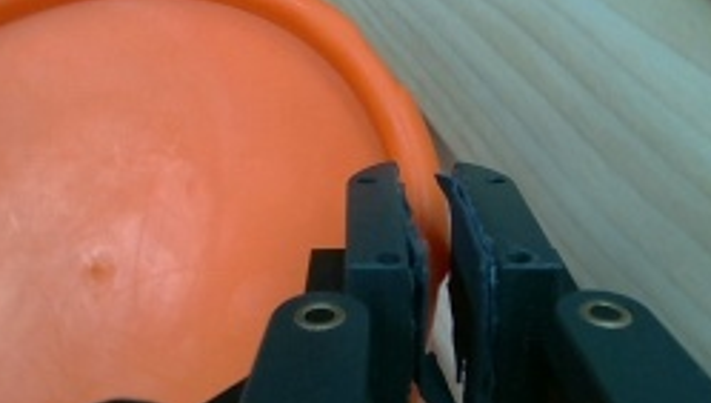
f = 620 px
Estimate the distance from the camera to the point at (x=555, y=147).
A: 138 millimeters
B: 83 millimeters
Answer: A
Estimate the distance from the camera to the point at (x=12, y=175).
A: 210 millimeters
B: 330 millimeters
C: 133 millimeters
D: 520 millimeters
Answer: C
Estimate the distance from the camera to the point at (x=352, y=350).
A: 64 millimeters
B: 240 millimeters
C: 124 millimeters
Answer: A
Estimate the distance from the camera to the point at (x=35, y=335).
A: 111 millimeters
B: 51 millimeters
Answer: A
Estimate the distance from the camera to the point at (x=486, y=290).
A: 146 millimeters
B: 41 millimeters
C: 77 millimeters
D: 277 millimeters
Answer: C
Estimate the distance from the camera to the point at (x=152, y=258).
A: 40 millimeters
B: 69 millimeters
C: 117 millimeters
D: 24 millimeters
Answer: C
